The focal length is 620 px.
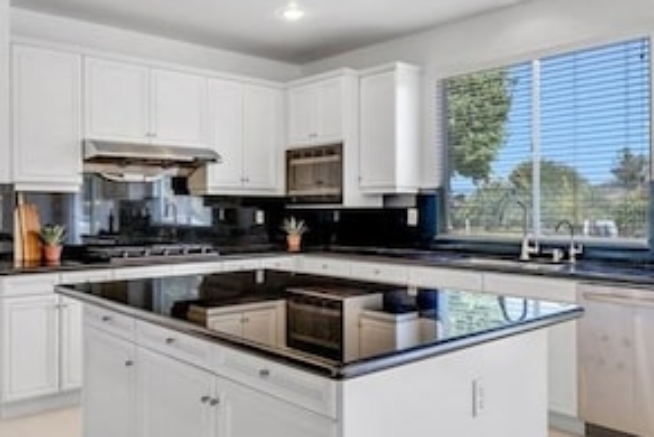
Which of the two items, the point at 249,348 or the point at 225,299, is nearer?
the point at 249,348

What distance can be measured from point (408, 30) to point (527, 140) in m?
1.32

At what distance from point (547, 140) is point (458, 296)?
2366mm

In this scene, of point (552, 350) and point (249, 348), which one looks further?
point (552, 350)

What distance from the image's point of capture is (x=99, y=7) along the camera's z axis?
4.17m

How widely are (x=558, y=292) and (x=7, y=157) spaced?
3416 millimetres

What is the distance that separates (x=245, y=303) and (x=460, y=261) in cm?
229

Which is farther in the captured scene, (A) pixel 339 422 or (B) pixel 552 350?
(B) pixel 552 350

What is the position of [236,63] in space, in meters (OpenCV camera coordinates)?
(-0.86, -1.44, 5.63)

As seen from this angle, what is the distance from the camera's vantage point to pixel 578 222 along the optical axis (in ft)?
14.3

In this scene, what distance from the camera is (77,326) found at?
3748mm

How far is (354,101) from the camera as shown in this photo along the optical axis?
5.16 meters

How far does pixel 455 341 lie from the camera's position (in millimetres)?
1757

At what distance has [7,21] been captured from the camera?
12.0 ft

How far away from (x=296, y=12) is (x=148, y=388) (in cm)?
312

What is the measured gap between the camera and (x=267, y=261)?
16.2ft

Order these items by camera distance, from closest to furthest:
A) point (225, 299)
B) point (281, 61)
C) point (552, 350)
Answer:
point (225, 299) < point (552, 350) < point (281, 61)

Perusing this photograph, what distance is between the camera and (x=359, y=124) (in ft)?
16.9

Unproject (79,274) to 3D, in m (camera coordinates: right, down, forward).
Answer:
(-1.57, 0.35, 3.74)

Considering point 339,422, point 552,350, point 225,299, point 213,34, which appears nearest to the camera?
point 339,422

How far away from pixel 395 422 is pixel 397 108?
3.51 meters

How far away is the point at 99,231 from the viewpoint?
14.9ft

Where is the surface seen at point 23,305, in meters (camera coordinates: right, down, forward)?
(-1.83, 0.52, 3.52)
